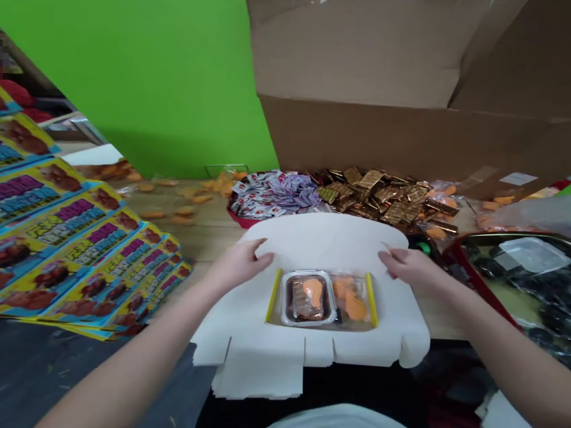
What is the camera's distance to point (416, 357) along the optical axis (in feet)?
1.046

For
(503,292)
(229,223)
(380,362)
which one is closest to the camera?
(380,362)

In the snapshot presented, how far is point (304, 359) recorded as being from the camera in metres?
0.339

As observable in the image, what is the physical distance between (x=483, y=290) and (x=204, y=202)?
799mm

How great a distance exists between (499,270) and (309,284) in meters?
0.464

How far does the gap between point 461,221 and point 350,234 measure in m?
0.460

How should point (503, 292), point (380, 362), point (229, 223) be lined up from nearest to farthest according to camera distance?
point (380, 362) → point (503, 292) → point (229, 223)

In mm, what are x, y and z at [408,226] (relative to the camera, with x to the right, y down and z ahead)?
(363, 47, 576)

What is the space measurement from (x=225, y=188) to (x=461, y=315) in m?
0.727

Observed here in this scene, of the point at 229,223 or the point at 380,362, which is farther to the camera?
the point at 229,223

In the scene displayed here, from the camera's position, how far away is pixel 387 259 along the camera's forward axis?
1.001 feet

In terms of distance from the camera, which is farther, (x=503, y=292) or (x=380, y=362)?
(x=503, y=292)

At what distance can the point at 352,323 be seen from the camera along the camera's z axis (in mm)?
358

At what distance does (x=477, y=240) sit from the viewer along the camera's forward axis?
97.0cm

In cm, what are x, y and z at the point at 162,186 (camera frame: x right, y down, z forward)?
(-42.3, -12.2, 83.4)

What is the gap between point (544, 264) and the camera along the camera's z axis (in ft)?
1.310

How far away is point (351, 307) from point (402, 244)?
7.69 inches

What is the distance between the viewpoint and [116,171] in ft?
2.892

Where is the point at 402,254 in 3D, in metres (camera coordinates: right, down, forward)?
(0.178, 0.082, 0.295)

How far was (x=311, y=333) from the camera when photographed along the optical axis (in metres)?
0.368

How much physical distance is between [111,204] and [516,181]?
0.954 metres

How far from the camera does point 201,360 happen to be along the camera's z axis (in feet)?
1.217
